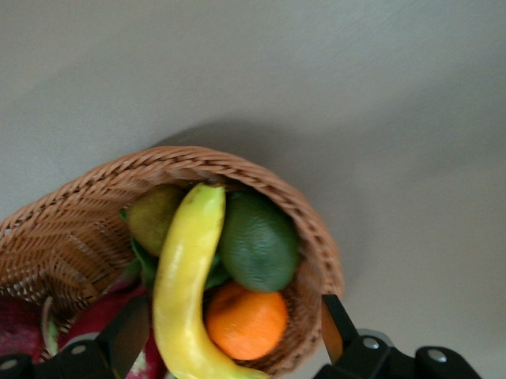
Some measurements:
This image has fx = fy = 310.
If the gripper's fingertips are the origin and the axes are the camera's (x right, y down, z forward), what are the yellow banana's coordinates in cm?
(-3.8, 6.6, 6.8)
